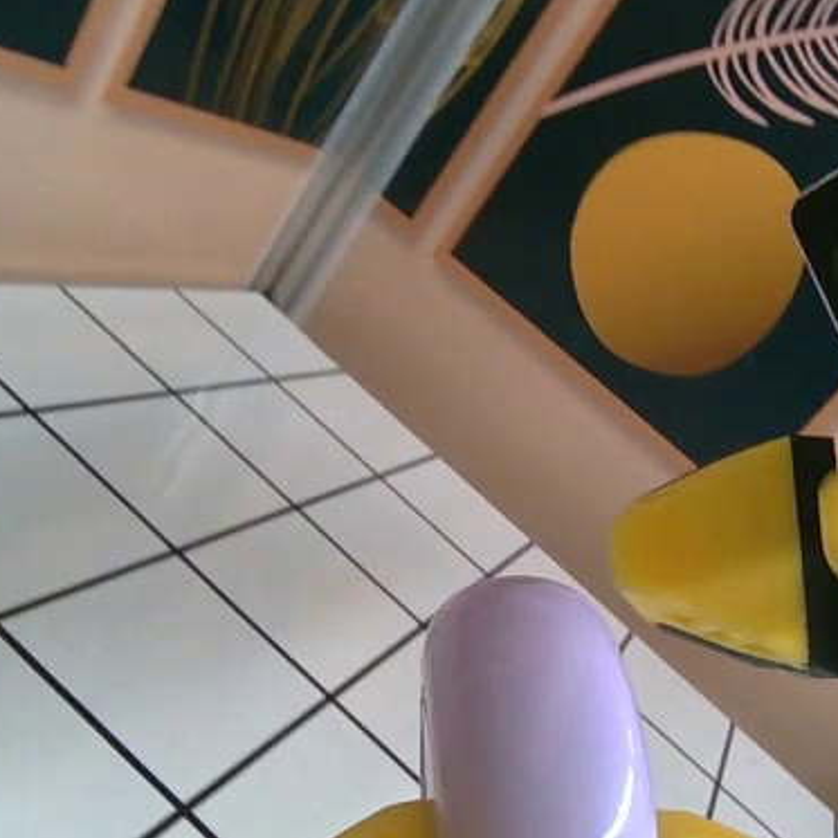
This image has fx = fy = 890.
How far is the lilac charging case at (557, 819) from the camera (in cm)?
7.7
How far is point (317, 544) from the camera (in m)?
0.491
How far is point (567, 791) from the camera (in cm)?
7.6
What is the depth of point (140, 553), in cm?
39.7
